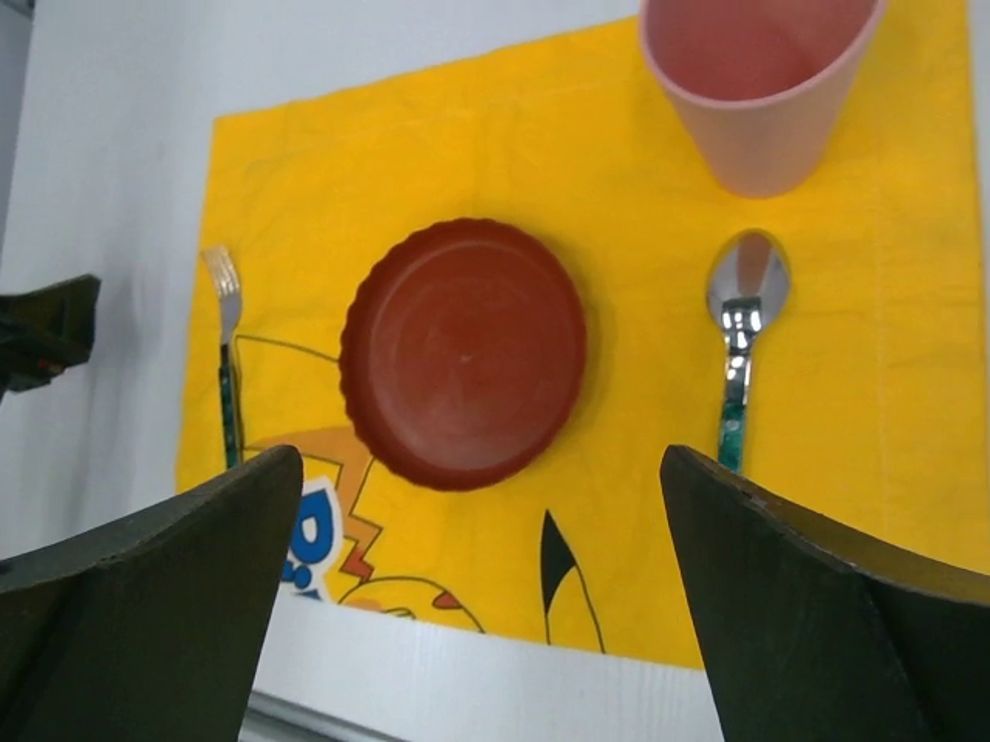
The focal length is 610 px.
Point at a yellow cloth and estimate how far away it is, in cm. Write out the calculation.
Location: (554, 138)
Opposite edges: (576, 33), (622, 654)
Apparent span = √((622 - 576)² + (654 - 33)²) = 623 px
Physical span ≈ 38.4 cm
Depth = focal length × physical span / apparent span = 610 × 38.4 / 623 = 37.6 cm
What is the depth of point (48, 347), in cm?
45.6
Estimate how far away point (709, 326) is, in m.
0.336
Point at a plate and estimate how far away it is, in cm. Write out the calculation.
Location: (466, 336)
Opposite edges: (463, 220), (463, 489)
Apparent span = 489 - 220 = 269 px
Physical span ≈ 17.5 cm
Depth = focal length × physical span / apparent span = 610 × 17.5 / 269 = 39.7 cm
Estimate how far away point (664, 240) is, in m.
0.352
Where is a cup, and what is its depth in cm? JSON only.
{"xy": [754, 73], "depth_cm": 31.9}
